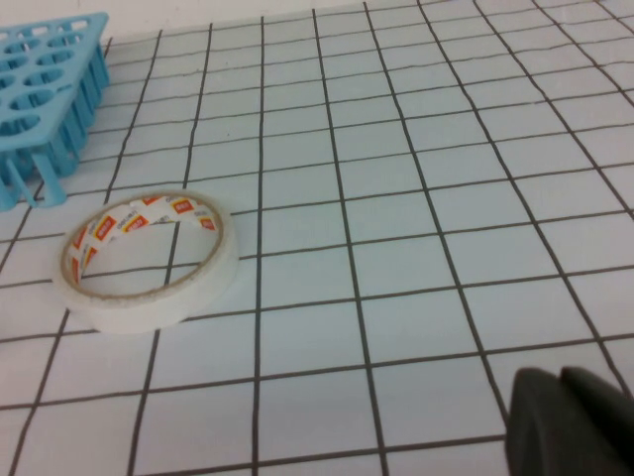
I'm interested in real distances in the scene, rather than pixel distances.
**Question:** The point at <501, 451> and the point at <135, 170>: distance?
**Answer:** 11.2 in

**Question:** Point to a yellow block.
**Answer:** I don't see a yellow block.

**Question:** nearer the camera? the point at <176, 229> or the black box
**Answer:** I can't spot any black box.

